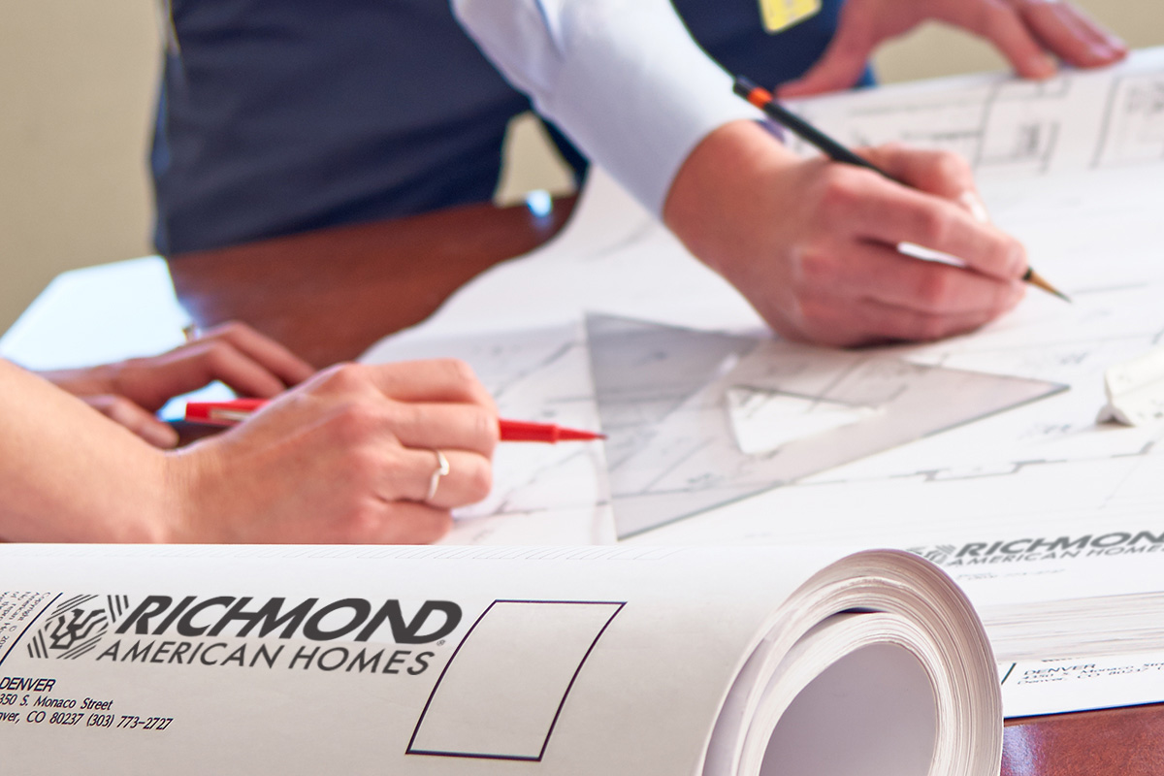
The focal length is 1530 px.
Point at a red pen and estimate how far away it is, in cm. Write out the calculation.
Pixel: (507, 427)
Edges: (186, 409), (605, 437)
Apparent size = √((605 − 186)² + (437 − 409)²) = 420 px
Real size ≈ 14.2 cm
Distance from the camera = focal length × real size ÷ apparent size = 1530 × 14.2 ÷ 420 = 51.7 cm
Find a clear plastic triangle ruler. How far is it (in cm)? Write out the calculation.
Pixel: (772, 391)
Edges: (604, 422), (1065, 388)
Apparent size = √((1065 − 604)² + (422 − 388)²) = 462 px
Real size ≈ 14.9 cm
Distance from the camera = focal length × real size ÷ apparent size = 1530 × 14.9 ÷ 462 = 49.3 cm
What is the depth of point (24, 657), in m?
0.334
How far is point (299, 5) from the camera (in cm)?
72.6
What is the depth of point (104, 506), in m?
0.432
